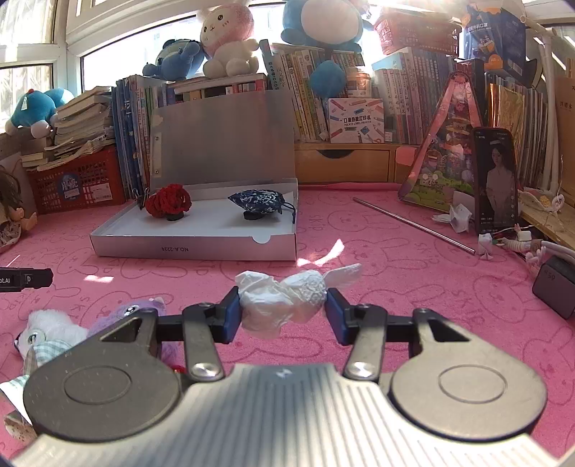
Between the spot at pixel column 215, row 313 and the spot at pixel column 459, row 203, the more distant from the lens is the spot at pixel column 459, row 203.
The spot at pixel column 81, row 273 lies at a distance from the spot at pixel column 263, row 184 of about 14.0 inches.
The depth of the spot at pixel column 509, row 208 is 11.8 inches.
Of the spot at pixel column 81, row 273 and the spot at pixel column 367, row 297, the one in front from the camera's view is the spot at pixel column 367, row 297.
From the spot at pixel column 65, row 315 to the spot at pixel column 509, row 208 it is 22.9 inches.
